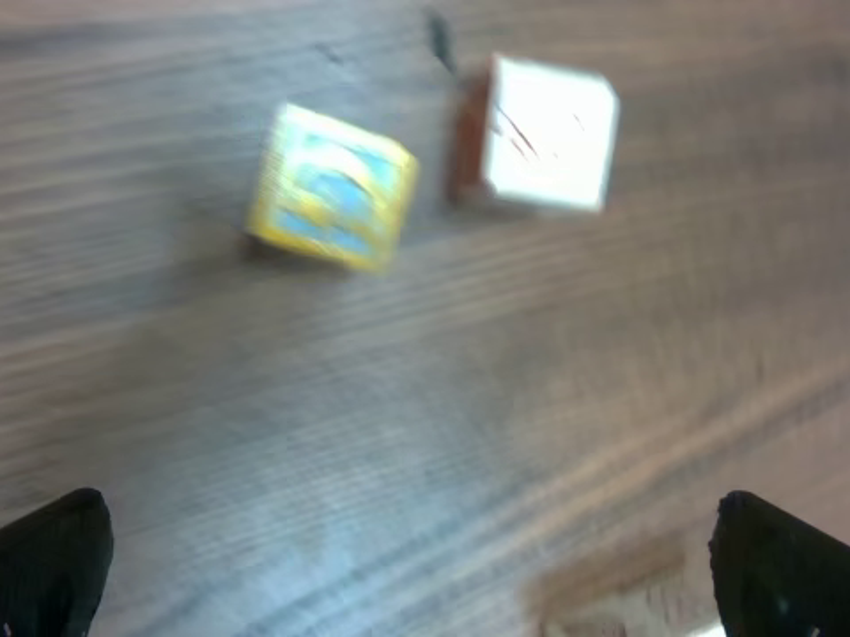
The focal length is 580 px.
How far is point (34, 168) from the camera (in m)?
0.140
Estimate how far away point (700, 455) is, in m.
0.201
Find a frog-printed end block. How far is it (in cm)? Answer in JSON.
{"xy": [339, 170], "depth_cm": 12.7}
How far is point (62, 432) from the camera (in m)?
0.151
